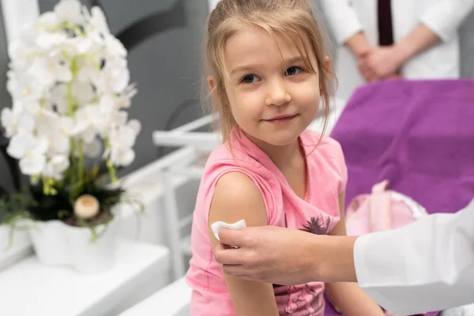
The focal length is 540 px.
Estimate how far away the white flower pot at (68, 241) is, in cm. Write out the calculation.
Endpoints: (30, 237), (117, 233)
Actual span ≈ 21.6 cm
Span in the image = √((117 − 30)² + (237 − 233)²) = 87 px
Distance = focal length × actual span ÷ span in the image = 540 × 21.6 ÷ 87 = 134.1 cm
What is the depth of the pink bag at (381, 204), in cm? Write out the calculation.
Endpoints: (346, 234), (416, 202)
Actual span ≈ 18.5 cm
Span in the image = √((416 − 346)² + (234 − 202)²) = 77 px
Distance = focal length × actual span ÷ span in the image = 540 × 18.5 ÷ 77 = 129.7 cm
